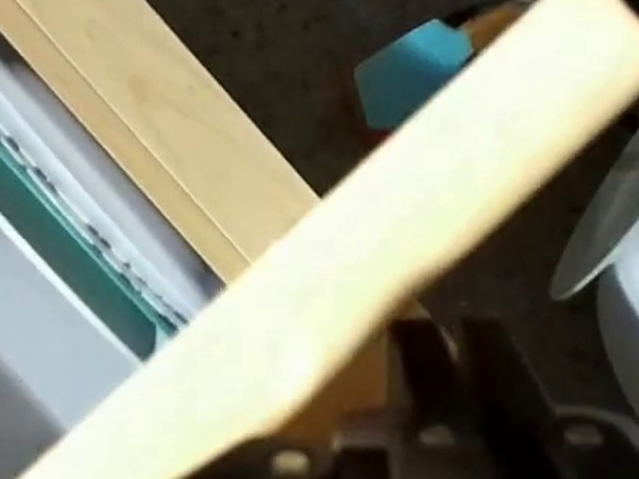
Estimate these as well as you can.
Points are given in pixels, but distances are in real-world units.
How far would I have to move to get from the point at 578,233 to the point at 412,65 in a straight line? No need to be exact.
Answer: 17cm
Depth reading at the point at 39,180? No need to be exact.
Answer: 54cm
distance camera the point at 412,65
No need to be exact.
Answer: 72cm
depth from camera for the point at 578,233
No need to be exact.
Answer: 76cm
